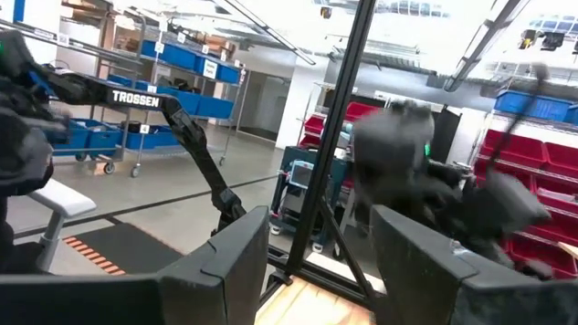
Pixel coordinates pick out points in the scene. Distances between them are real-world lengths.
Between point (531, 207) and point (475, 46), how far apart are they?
3.641 meters

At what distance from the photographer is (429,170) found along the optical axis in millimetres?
262

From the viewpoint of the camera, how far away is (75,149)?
2967mm

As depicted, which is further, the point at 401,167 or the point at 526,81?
the point at 526,81

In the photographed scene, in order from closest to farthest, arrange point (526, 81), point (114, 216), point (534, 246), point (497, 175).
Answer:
1. point (497, 175)
2. point (114, 216)
3. point (534, 246)
4. point (526, 81)

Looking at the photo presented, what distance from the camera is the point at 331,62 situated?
18.353ft

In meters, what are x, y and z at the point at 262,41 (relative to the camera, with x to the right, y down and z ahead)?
(-0.503, -2.294, 5.597)

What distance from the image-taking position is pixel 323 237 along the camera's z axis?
2.786m

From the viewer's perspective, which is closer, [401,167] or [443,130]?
[401,167]

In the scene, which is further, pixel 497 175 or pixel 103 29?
pixel 103 29

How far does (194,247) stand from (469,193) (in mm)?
2340

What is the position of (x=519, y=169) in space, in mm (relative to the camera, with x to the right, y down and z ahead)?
(2416, 72, 3061)

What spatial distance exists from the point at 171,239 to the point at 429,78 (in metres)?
4.702

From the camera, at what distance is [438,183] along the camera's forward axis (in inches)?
10.35

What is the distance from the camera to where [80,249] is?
1917mm

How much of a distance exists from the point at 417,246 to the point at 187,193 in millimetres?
3503

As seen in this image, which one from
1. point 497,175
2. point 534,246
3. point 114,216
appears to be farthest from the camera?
point 534,246

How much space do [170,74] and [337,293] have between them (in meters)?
3.680

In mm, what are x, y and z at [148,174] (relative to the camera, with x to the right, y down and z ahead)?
(-1740, 153, 3640)

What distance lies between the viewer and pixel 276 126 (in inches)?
229.81

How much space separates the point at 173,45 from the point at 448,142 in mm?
3395

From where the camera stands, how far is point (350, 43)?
0.719m

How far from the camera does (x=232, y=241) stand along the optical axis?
73 mm
